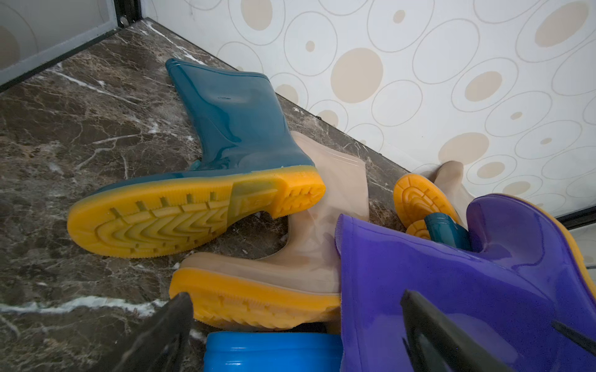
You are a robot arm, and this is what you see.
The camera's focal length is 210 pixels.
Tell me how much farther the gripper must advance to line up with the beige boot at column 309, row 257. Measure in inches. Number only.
4.1
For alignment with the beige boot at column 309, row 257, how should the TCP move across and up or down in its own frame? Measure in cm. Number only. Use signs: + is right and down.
1.5, 7.8
